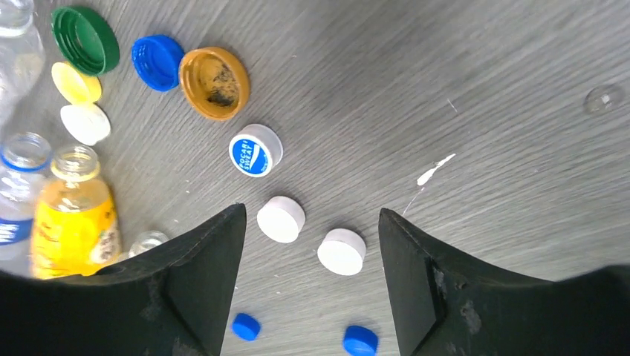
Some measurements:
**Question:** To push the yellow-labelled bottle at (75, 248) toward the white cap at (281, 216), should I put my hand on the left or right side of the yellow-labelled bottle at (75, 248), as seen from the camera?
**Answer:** left

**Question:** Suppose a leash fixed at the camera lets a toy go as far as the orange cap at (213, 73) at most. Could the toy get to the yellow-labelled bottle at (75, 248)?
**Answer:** no

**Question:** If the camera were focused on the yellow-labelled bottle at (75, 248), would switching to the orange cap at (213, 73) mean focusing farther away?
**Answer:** no

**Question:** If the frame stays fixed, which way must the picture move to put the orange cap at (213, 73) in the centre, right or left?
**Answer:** right

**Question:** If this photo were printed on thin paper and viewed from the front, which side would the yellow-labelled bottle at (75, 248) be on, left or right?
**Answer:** left

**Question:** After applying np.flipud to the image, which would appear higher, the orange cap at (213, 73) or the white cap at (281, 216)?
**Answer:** the white cap

